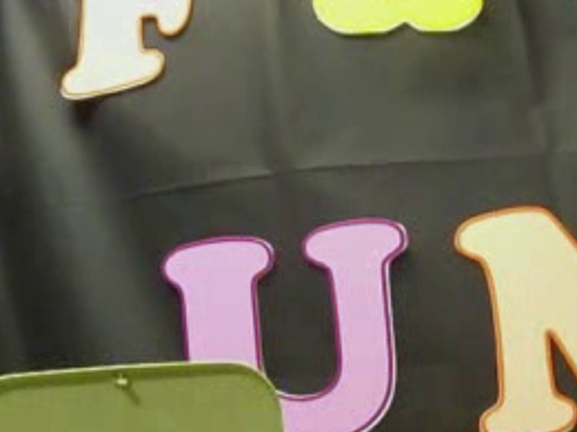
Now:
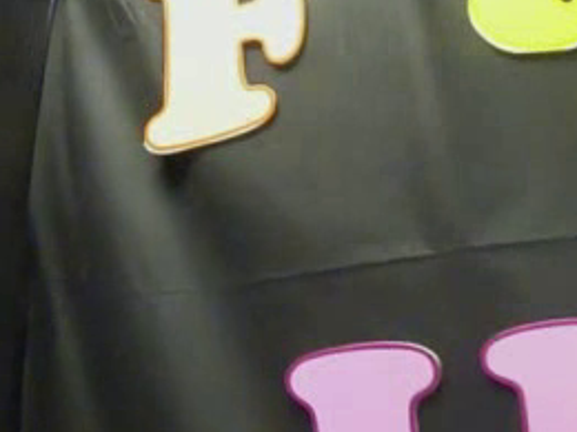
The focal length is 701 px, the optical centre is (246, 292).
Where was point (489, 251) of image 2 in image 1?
[310, 172]
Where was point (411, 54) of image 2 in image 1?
[267, 30]
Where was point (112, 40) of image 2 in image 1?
[38, 9]
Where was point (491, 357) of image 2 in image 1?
[309, 247]
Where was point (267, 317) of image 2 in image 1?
[148, 221]
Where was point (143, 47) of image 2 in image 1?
[63, 16]
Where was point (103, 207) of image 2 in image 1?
[24, 136]
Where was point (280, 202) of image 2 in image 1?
[162, 136]
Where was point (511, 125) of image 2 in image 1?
[335, 84]
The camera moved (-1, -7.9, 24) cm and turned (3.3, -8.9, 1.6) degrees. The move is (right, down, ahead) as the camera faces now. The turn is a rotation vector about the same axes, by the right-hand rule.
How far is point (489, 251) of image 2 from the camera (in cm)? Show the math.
In image 1: (310, 172)
Lens distortion: too large to triangulate
Depth ≈ 59.4 cm
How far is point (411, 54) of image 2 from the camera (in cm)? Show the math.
In image 1: (267, 30)
Lens distortion: too large to triangulate
Depth ≈ 66.9 cm
